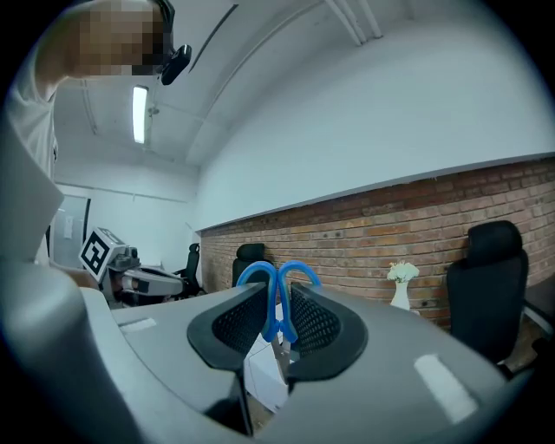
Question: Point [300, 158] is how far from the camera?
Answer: 86.3 cm

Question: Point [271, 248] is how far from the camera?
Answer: 116.5 cm

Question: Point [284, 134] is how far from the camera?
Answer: 99.2 cm

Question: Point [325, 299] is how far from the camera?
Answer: 7.2 cm

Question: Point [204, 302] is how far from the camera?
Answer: 6.1 cm

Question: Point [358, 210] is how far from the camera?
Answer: 70.2 cm

